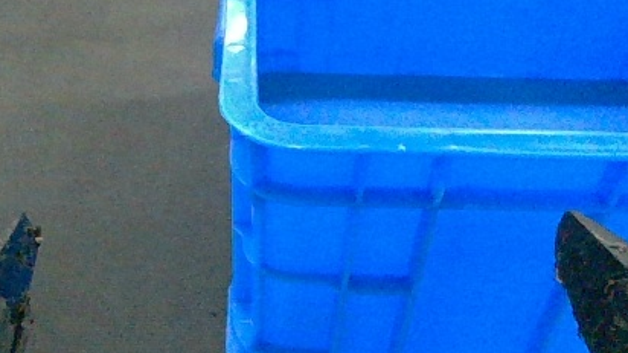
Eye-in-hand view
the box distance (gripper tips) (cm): 14
